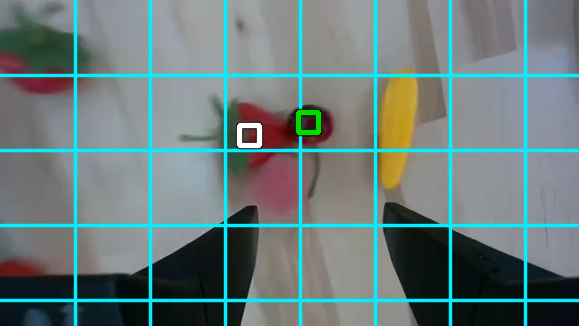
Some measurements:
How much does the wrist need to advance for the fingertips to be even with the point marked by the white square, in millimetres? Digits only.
36

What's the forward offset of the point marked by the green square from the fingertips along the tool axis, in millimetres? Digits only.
48

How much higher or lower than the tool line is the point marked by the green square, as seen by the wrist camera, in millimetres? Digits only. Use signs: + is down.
-26

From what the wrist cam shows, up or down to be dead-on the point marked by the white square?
up

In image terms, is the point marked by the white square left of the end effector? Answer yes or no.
yes

